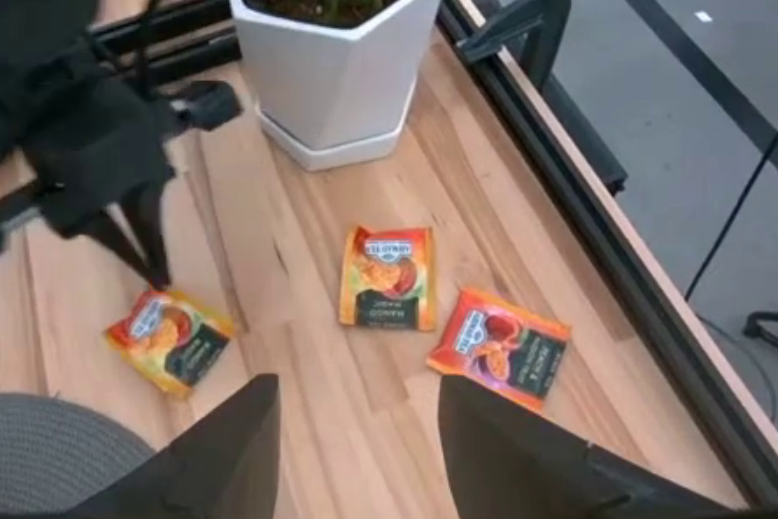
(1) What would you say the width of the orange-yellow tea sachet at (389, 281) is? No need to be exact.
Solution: About 7 cm.
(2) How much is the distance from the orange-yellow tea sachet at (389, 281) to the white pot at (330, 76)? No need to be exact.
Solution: About 14 cm.
